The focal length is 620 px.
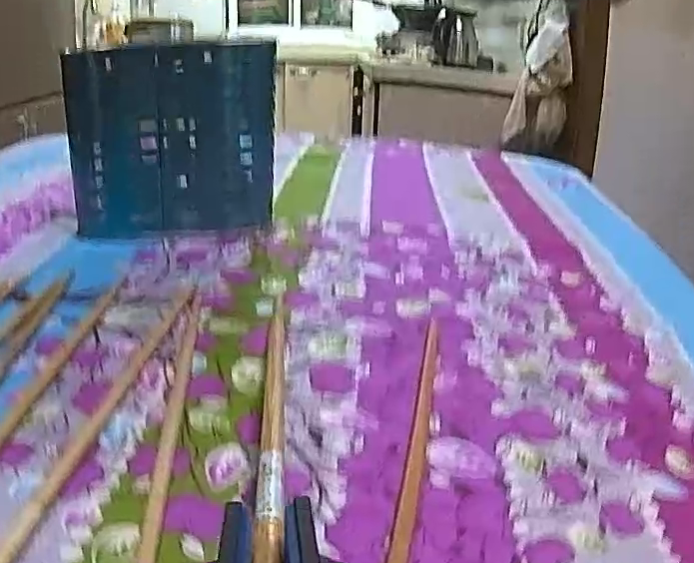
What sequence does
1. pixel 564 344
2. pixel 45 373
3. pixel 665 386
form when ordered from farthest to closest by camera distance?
pixel 564 344 → pixel 665 386 → pixel 45 373

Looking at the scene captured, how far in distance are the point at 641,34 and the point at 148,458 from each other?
1.63 meters

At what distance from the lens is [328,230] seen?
17.85 inches

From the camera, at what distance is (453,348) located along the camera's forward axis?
11.83 inches

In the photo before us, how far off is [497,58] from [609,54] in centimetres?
102.3

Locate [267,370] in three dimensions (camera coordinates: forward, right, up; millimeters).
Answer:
(248, -33, -37)

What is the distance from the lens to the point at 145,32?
9.305 ft

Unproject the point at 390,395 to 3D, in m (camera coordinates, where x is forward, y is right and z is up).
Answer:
(0.260, 0.019, -0.049)

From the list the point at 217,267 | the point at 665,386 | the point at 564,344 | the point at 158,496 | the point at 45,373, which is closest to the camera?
the point at 158,496

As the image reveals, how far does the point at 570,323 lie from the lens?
341 mm

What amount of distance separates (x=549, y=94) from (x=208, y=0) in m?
2.49

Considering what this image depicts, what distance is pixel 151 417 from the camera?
23.2cm

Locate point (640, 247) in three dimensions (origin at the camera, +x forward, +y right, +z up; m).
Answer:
(0.497, 0.259, 0.038)

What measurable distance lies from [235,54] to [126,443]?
266mm

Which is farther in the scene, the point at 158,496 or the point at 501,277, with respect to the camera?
the point at 501,277

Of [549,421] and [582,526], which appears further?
[549,421]

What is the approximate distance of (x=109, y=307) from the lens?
1.041 ft

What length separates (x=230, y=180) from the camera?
41.2 centimetres

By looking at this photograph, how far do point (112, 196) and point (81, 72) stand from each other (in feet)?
0.30

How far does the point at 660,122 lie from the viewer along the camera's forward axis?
1.48m

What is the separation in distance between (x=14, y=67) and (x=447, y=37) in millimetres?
1469

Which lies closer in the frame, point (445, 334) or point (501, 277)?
point (445, 334)

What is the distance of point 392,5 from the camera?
8.011 ft
